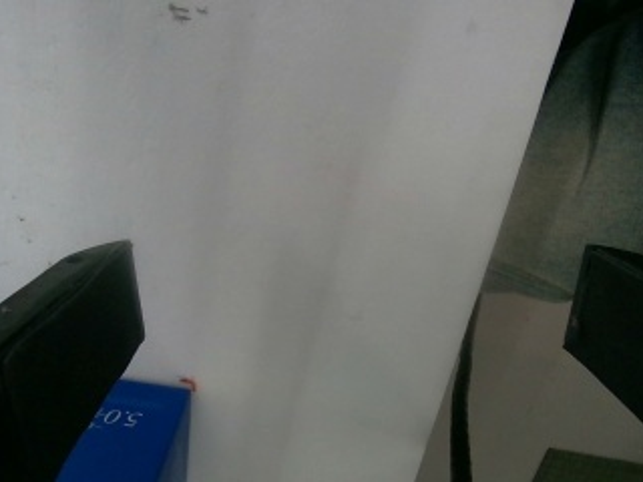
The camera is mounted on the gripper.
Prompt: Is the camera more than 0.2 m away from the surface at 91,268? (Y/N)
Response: N

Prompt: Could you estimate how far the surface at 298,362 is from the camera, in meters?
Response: 0.240 m

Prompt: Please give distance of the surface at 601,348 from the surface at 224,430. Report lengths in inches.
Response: 8.8 in

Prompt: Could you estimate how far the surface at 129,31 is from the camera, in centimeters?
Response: 18.2 cm

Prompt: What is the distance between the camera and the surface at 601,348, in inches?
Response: 3.3 in

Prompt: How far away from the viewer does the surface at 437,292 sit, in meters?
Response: 0.229 m

